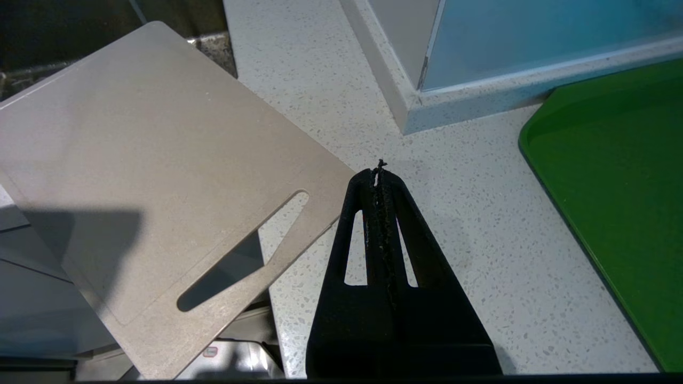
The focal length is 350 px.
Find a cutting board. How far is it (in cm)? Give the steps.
Pixel: (155, 160)
Edges: (62, 265), (245, 87)
Size in the image = √((245 - 62)² + (265 - 87)²) = 255 px
True size ≈ 24.8 cm
Distance from the camera = focal length × true size / size in the image = 350 × 24.8 / 255 = 34.0 cm
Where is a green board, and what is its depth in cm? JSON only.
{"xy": [601, 137], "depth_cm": 36.8}
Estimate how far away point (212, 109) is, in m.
0.382
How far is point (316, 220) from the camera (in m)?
0.323
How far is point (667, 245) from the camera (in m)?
0.309
